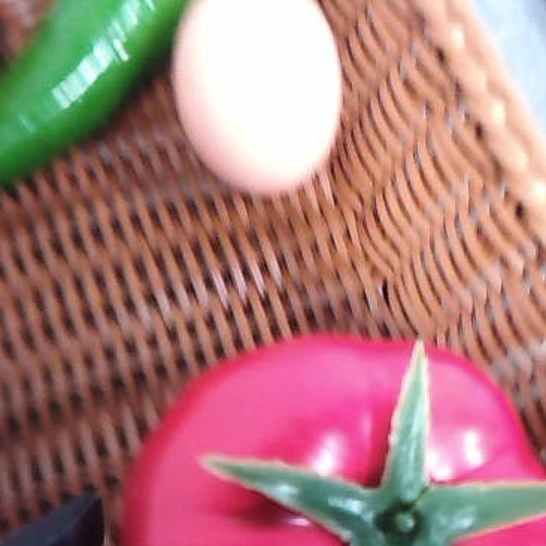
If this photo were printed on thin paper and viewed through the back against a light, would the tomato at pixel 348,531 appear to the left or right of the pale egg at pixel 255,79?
left

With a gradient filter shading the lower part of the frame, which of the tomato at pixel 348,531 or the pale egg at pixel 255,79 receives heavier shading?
the tomato

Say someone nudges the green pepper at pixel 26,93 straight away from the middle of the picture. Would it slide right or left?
left

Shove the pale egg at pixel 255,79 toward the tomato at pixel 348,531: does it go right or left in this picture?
right

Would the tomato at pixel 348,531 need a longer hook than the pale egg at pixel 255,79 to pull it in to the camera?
no

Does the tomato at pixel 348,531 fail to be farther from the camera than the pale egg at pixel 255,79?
yes

